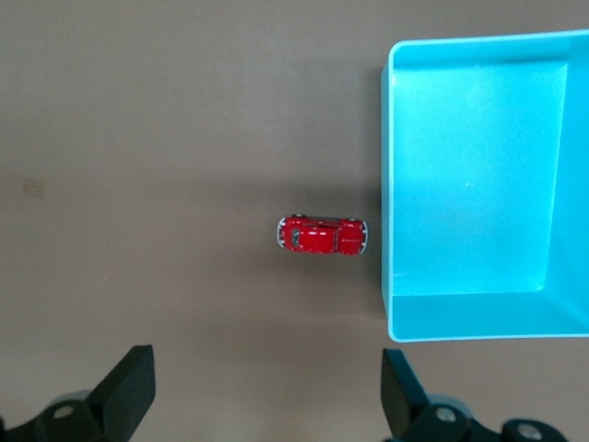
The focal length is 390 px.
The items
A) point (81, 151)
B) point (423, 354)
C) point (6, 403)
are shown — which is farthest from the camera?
point (6, 403)

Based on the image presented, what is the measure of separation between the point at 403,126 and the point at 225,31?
24.4cm

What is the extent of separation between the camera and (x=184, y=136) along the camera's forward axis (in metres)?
0.49

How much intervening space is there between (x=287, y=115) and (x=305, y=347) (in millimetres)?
320

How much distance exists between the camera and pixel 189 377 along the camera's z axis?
0.57 m

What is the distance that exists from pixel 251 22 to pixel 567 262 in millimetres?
482

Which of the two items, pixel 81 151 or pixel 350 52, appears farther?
pixel 81 151

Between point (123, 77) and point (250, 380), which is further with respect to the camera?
point (250, 380)

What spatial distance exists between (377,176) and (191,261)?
0.27m

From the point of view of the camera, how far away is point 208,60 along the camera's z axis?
1.540 ft

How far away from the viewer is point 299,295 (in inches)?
21.11

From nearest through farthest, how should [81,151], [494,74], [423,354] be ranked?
1. [494,74]
2. [81,151]
3. [423,354]

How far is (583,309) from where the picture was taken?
0.45 m

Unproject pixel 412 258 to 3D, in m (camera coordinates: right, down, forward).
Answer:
(0.157, 0.049, 0.518)

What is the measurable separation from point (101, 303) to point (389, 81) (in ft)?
1.57

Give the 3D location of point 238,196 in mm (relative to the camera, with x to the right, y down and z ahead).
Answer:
(-73, -32, 508)

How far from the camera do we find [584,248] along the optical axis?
445mm

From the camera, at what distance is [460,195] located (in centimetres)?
49.5

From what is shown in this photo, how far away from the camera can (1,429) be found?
4.34 inches

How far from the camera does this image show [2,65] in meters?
0.48

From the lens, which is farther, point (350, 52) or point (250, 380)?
point (250, 380)

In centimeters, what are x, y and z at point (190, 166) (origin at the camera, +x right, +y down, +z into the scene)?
(-13.4, -7.0, 50.1)

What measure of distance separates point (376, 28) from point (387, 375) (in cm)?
42.8
